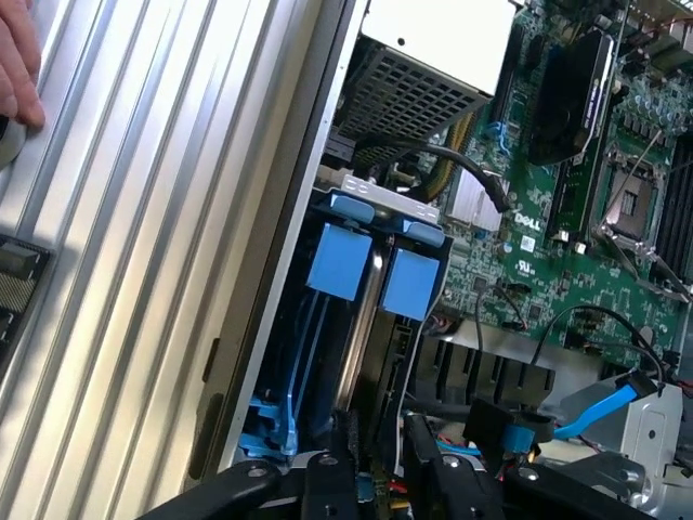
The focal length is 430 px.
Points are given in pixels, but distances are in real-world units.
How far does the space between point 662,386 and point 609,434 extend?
4.9cm

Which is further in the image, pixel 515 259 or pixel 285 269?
pixel 515 259

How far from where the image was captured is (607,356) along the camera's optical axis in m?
0.38

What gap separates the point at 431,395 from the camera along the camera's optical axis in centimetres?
24.1

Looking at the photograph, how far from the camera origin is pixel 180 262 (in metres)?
0.30

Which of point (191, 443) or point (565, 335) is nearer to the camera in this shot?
point (191, 443)

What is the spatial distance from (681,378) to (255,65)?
45.8 cm

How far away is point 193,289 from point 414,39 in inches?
8.55

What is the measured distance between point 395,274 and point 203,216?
18.3 cm

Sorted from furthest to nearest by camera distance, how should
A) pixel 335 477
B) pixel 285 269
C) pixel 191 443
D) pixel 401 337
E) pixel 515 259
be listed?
pixel 515 259
pixel 191 443
pixel 401 337
pixel 285 269
pixel 335 477

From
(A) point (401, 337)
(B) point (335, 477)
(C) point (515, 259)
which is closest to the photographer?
(B) point (335, 477)

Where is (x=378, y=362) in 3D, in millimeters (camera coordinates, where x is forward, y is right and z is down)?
(176, 14, 40)

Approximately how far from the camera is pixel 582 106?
0.29 meters

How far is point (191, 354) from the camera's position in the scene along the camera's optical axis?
29.9cm

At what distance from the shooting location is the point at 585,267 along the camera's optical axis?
1.223 ft

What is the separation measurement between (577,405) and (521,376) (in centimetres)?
8.6

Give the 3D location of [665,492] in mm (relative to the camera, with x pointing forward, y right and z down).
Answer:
(286, 217, 154)

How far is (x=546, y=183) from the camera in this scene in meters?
0.36

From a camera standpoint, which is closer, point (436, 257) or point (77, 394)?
point (436, 257)

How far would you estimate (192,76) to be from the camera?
30.2 centimetres

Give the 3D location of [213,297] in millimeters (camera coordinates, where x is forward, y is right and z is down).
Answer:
(303, -94, 23)

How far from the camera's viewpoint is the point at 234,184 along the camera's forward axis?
309 mm

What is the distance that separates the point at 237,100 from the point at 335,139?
0.17 meters
